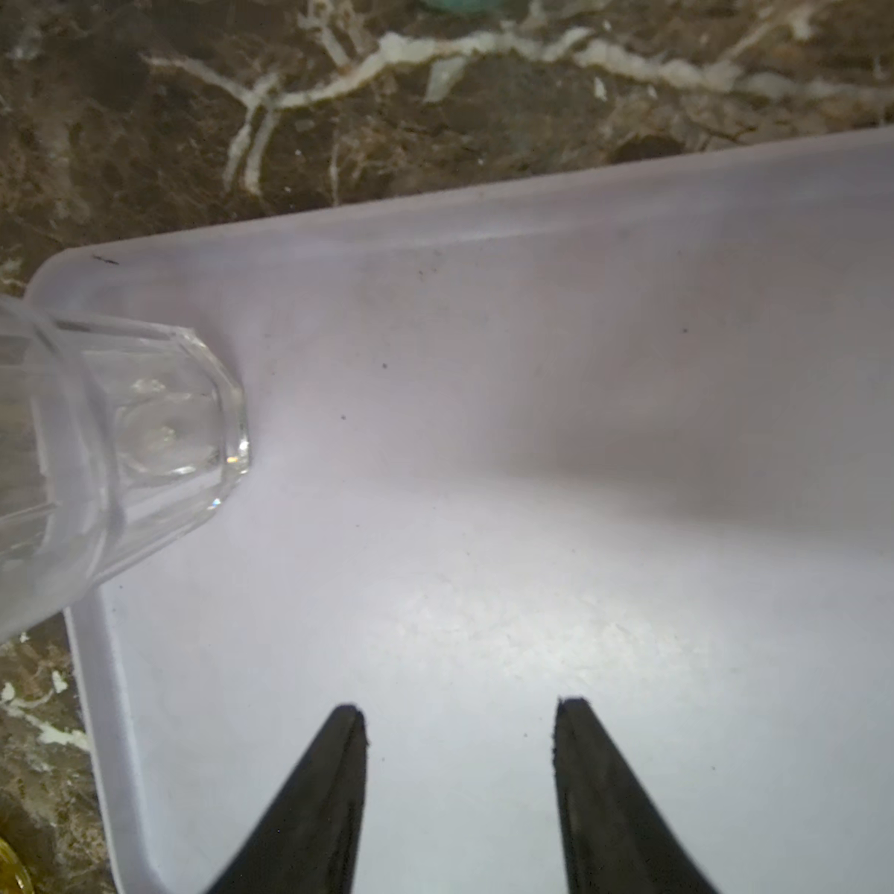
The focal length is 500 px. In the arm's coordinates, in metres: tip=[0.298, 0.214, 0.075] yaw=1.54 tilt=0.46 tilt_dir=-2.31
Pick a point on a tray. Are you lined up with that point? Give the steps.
Tray: at (717, 442)
Spot straight below the gripper: (525, 591)
Offset right in the picture ≈ 0.048 m
Offset up in the picture ≈ 0.044 m
Picture right, in the arm's axes = (cos(yaw), sin(yaw)) = (cos(1.54), sin(1.54)) = (0.031, 1.000)
Picture up, in the arm's axes = (-sin(yaw), cos(yaw)) = (-1.000, 0.031)
Move = offset right × picture right + offset up × picture up = 0.048 × (0.031, 1.000) + 0.044 × (-1.000, 0.031) = (-0.043, 0.049) m
New position = tip + move = (0.298, 0.214) + (-0.043, 0.049) = (0.255, 0.263) m
Length of the move = √((-0.043)² + 0.049²) = 0.065 m
Lined up (within 0.02 m)? 0.065 ≥ 0.02, so no
